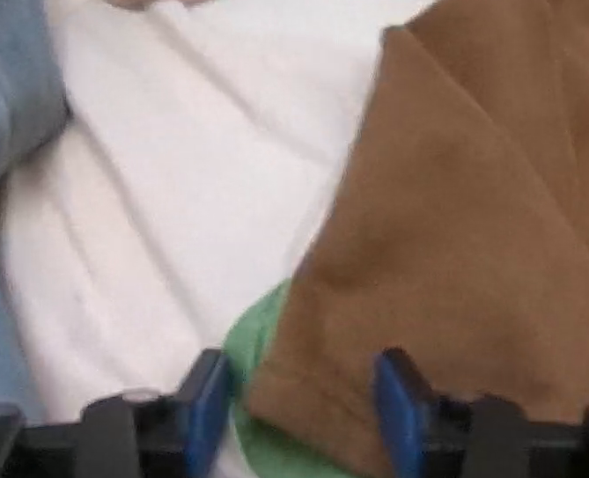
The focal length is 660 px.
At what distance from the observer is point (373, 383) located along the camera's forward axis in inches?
5.32

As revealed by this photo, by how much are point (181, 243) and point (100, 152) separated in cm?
4.0

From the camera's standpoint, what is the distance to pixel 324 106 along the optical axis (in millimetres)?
195

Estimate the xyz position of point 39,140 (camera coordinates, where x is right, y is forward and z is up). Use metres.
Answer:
(-0.075, 0.179, 0.028)

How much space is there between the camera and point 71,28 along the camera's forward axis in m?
0.201

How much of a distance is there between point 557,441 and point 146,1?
0.622 feet

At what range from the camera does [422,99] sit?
0.539ft

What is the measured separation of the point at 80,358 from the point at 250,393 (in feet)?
0.147

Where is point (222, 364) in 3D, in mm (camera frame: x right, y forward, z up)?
(-15, 131, -26)

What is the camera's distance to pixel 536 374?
0.461ft

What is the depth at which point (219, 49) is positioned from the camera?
20.1 centimetres

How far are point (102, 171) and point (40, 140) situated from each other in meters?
0.022

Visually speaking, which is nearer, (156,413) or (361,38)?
(156,413)

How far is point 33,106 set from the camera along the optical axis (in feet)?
0.564

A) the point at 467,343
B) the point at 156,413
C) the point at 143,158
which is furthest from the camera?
the point at 143,158

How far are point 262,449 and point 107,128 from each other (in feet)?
0.334

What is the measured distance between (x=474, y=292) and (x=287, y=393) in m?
0.049

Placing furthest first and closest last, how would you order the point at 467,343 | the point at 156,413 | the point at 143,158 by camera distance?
the point at 143,158 > the point at 467,343 > the point at 156,413

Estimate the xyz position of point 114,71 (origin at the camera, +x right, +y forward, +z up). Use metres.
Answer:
(-0.057, 0.194, 0.052)

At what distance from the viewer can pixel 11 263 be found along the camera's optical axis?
16.5cm

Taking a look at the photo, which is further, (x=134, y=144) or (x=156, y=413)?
(x=134, y=144)

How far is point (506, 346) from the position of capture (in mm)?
143

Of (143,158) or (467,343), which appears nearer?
(467,343)
